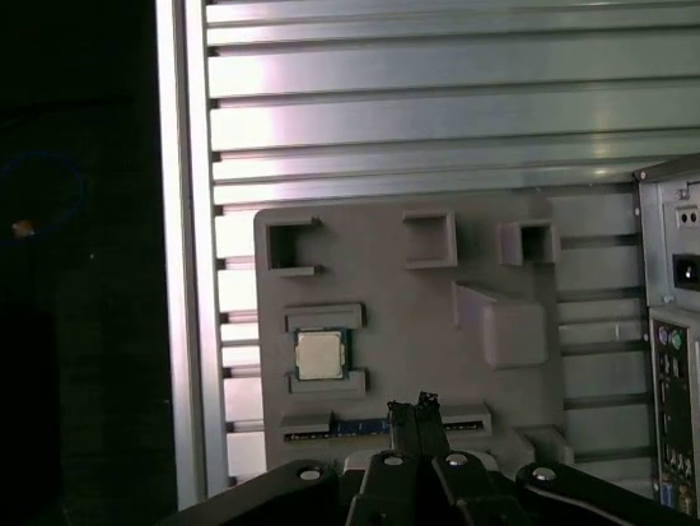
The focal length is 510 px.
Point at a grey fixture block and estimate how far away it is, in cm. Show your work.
Location: (508, 327)
Edges: (498, 294), (503, 369)
Apparent size = sqrt((503 - 498)^2 + (369 - 294)^2) = 75 px
Physical size ≈ 3.4 cm
Depth = focal length * physical size / apparent size = 510 * 3.4 / 75 = 23.1 cm
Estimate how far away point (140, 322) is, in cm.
121.3
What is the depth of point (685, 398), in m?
0.329
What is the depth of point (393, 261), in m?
0.369
